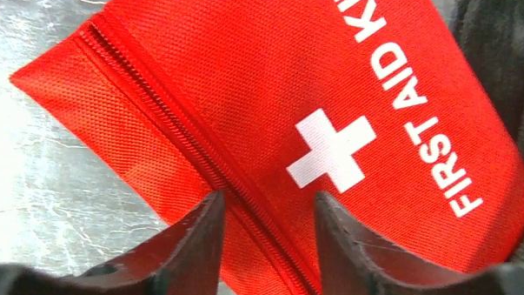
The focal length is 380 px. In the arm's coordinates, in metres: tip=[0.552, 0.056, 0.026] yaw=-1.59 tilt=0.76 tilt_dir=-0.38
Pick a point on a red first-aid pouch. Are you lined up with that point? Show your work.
Red first-aid pouch: at (265, 78)
Going straight down, the gripper lands at: (268, 198)
Gap right in the image ≈ -0.003 m
Gap up in the image ≈ 0.047 m
Image right, in the arm's axes = (cos(yaw), sin(yaw)) = (cos(-1.59), sin(-1.59)) = (-0.019, -1.000)
Image up, in the arm's axes = (-sin(yaw), cos(yaw)) = (1.000, -0.019)
Move = gap right × image right + gap up × image up = -0.003 × (-0.019, -1.000) + 0.047 × (1.000, -0.019) = (0.047, 0.002) m
Goal = tip + move = (0.552, 0.056) + (0.047, 0.002) = (0.599, 0.058) m
Length of the move = √(0.047² + 0.002²) = 0.047 m
Lined up (within 0.02 m)? 0.047 ≥ 0.02, so no
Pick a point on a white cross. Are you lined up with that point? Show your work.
White cross: at (334, 145)
Going straight down, the gripper lands at: (268, 198)
Gap right in the image ≈ 0.025 m
Gap up in the image ≈ 0.021 m
Image right, in the arm's axes = (cos(yaw), sin(yaw)) = (cos(-1.59), sin(-1.59)) = (-0.019, -1.000)
Image up, in the arm's axes = (-sin(yaw), cos(yaw)) = (1.000, -0.019)
Move = gap right × image right + gap up × image up = 0.025 × (-0.019, -1.000) + 0.021 × (1.000, -0.019) = (0.021, -0.025) m
Goal = tip + move = (0.552, 0.056) + (0.021, -0.025) = (0.573, 0.031) m
Length of the move = √(0.021² + (-0.025)²) = 0.033 m
Lined up (within 0.02 m)? 0.033 ≥ 0.02, so no
